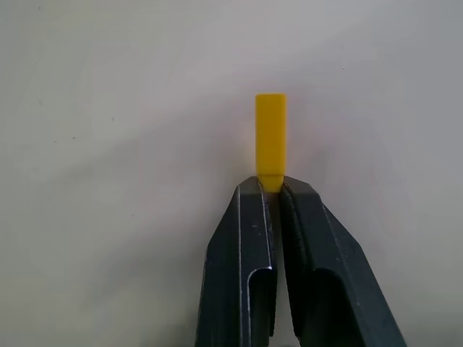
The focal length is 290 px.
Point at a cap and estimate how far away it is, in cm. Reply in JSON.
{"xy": [270, 138], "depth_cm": 9.0}
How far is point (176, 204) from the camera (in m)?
0.103
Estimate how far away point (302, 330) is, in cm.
6.7
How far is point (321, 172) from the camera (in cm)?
10.4
